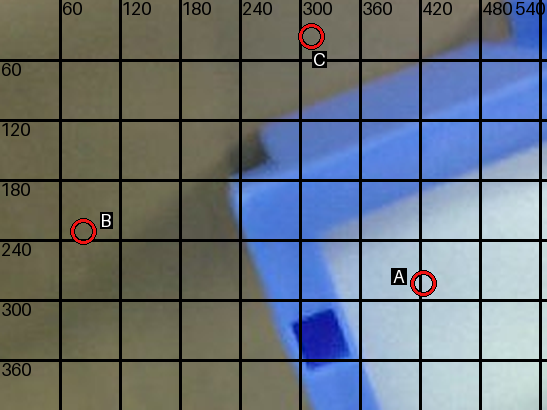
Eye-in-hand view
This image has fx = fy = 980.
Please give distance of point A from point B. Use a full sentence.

From point A to point B it is 107 mm.

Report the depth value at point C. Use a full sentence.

Point C lies at roughly 298 mm from the camera.

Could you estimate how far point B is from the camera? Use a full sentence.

In camera coordinates, point B has a depth of 304 mm.

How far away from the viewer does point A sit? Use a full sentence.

Point A appears at a camera distance of 303 mm.

